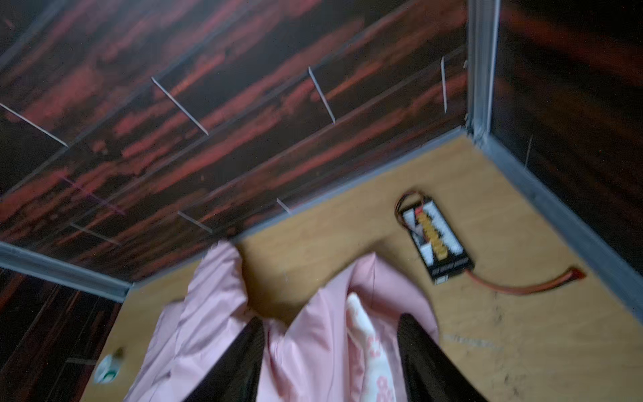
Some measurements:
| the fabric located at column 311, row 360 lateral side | left |
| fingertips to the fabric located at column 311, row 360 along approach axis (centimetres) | 12 |
